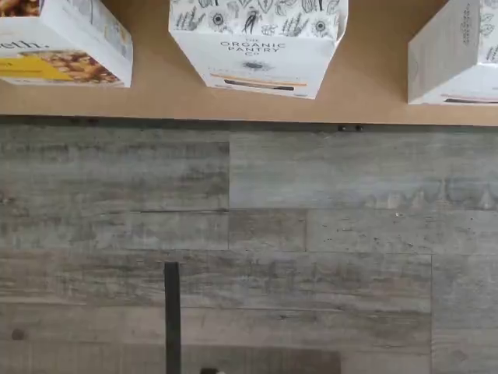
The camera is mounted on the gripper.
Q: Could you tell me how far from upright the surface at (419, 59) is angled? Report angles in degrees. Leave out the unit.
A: 1
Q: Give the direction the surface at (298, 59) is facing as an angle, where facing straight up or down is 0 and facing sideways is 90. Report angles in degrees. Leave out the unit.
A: 86
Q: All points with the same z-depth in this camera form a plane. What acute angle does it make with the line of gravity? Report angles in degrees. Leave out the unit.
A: 87
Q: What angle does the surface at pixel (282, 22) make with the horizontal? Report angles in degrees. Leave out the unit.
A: 18
